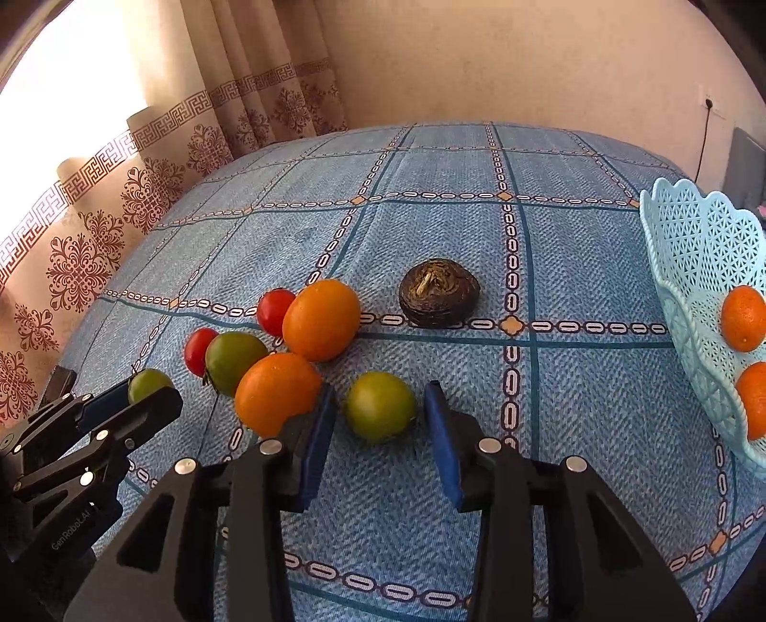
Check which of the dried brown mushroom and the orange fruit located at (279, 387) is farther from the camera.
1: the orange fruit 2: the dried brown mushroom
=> 2: the dried brown mushroom
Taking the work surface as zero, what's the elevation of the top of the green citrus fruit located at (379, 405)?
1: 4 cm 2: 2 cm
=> 2: 2 cm
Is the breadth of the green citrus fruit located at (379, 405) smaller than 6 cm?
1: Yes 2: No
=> 1: Yes
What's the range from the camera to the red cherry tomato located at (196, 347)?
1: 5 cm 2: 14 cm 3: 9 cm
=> 2: 14 cm
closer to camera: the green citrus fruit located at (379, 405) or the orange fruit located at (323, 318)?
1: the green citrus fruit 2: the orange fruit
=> 1: the green citrus fruit
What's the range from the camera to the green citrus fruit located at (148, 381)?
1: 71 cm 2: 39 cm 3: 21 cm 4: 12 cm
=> 4: 12 cm
